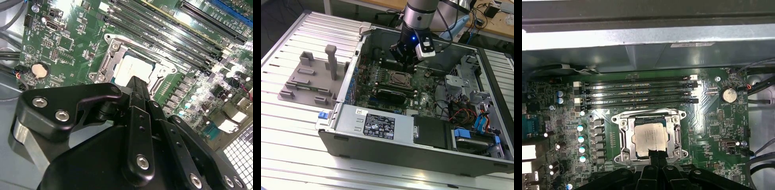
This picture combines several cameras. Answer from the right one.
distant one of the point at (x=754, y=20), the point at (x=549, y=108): point at (x=549, y=108)
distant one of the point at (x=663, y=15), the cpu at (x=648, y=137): cpu at (x=648, y=137)
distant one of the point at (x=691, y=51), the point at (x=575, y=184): point at (x=575, y=184)
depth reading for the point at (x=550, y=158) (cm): 21
